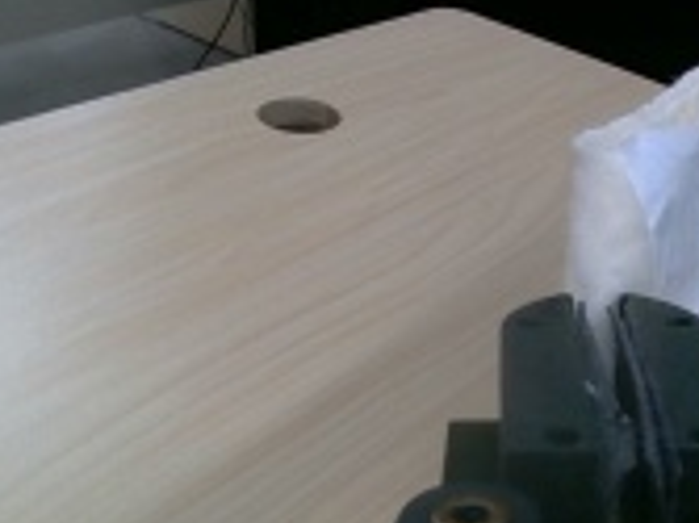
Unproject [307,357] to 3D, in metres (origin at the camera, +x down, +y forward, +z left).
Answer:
(0.039, 0.376, 0.016)

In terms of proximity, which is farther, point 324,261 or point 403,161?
point 403,161

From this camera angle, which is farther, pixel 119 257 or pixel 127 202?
pixel 127 202

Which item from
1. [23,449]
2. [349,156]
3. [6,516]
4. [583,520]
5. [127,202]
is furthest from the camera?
[349,156]

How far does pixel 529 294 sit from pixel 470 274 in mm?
30

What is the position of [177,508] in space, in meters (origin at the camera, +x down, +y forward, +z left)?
(0.082, 0.309, 0.055)

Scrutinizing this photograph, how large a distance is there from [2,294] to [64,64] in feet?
5.523

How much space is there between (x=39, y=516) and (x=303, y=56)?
0.407 m

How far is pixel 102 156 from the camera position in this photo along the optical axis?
0.504m

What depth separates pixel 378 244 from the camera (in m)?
0.448

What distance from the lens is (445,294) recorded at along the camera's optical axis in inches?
16.43

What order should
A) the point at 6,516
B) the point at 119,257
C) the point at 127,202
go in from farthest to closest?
1. the point at 127,202
2. the point at 119,257
3. the point at 6,516

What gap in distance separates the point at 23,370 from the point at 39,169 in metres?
0.155

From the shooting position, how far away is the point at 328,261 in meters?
0.434

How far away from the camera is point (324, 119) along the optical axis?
56.3 centimetres

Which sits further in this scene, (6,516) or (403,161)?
(403,161)

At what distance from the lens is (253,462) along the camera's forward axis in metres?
0.326

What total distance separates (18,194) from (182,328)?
13.1 centimetres

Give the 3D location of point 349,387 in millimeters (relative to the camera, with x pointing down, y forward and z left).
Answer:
(50, 362, -1)

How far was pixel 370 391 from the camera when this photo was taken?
0.360m

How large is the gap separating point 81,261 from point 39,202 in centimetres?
5.6

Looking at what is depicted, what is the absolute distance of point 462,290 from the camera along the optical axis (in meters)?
0.420

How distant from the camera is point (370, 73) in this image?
24.55 inches
